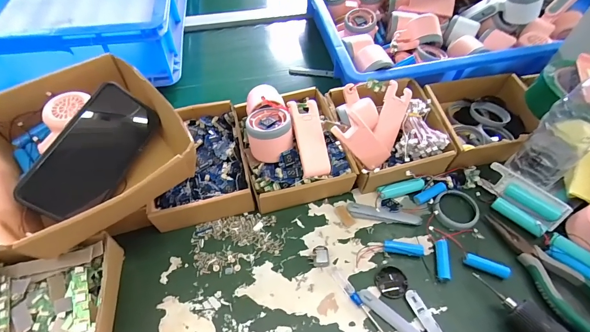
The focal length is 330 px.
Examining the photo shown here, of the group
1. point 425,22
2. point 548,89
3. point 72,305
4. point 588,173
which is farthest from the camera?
point 425,22

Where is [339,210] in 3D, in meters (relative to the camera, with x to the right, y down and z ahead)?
(0.061, 0.062, 0.454)

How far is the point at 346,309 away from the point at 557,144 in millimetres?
349

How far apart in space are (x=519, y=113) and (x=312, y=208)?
1.236 ft

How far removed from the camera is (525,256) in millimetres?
405

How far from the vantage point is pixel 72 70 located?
17.37 inches

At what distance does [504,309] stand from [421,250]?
0.103 meters

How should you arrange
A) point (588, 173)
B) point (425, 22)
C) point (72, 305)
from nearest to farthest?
point (72, 305) < point (588, 173) < point (425, 22)

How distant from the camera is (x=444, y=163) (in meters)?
0.471

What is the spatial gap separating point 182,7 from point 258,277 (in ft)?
1.968

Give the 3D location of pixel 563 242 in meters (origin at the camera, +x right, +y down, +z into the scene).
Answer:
(0.335, 0.096, 0.411)

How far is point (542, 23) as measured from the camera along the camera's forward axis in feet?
2.017

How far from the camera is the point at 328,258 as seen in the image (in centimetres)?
40.6

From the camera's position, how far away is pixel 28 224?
35.6 cm

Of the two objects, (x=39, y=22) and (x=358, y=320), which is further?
(x=39, y=22)

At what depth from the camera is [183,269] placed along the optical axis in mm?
407

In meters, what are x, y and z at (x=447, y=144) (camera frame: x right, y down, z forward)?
(0.213, -0.030, 0.460)

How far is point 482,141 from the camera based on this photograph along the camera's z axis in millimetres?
493

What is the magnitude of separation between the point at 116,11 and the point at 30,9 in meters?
0.188

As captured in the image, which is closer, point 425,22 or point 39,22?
point 425,22

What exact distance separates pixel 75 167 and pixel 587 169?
625 mm

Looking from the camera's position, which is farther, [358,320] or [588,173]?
[588,173]

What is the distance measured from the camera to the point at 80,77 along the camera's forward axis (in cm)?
45.0
